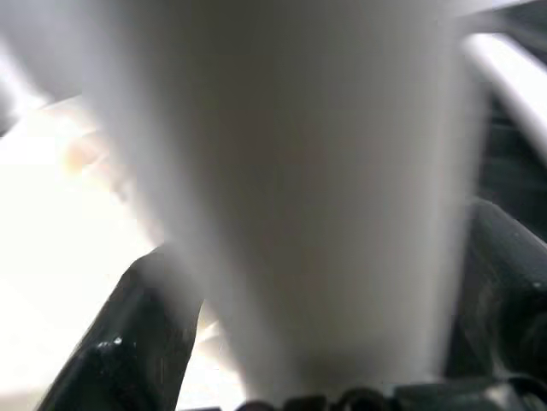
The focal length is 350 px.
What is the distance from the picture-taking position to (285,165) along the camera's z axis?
0.06 meters

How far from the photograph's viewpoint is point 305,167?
65 mm

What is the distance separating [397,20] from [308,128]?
3.1 cm

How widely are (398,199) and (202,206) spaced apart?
7.1 centimetres

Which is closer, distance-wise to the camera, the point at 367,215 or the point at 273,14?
the point at 273,14

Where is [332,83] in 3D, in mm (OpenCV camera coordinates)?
(12, -24, 70)

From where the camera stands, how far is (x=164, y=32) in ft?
0.18

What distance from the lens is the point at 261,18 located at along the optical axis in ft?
0.17

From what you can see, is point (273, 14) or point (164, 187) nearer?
point (273, 14)

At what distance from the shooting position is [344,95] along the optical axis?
0.07 meters

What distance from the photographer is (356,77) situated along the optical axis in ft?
0.22

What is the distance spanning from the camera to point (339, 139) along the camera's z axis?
71 millimetres

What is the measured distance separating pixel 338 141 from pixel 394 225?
2.0 centimetres

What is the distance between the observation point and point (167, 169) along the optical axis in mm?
73

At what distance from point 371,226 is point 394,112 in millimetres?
25

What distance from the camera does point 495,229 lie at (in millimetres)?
69

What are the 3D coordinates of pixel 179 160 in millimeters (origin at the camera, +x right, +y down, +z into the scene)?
(-19, -8, 67)

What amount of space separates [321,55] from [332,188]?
29 millimetres

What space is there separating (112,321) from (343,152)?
5.9 cm

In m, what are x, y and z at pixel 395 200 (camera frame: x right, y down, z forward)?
(0.024, 0.000, 0.068)
